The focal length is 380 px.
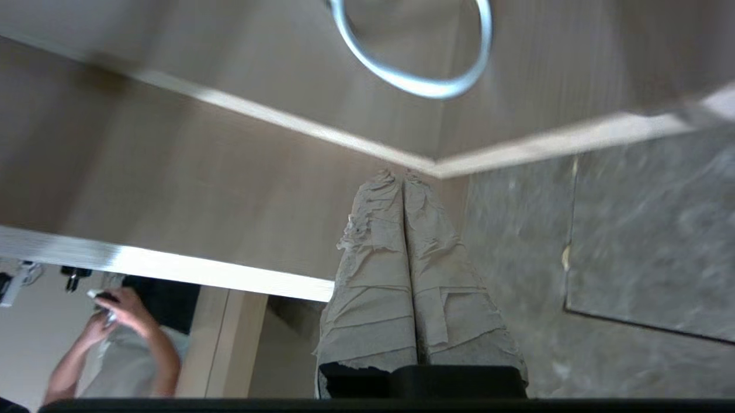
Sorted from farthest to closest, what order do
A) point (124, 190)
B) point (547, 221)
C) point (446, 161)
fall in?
point (547, 221) > point (446, 161) > point (124, 190)

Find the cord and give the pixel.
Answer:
[430, 87]

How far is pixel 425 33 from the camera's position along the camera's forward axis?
0.207m

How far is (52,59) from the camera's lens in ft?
0.541

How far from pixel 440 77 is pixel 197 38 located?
0.125m

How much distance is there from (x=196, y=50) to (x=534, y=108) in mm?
151

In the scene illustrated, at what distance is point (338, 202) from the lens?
0.694ft

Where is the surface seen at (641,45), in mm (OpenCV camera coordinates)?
(87, -51, 118)

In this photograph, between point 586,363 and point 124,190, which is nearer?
point 124,190

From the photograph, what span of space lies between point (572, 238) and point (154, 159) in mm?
258

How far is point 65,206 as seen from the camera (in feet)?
0.540

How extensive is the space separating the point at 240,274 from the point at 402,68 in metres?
0.139

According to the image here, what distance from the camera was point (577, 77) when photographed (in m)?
0.137

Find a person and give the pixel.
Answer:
(121,335)

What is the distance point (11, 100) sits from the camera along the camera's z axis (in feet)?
0.522

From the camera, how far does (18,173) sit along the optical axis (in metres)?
0.159

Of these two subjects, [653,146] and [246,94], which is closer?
[246,94]

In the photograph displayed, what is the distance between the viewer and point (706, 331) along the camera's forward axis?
180mm

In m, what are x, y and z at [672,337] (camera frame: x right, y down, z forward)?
(0.158, 0.068, 0.191)
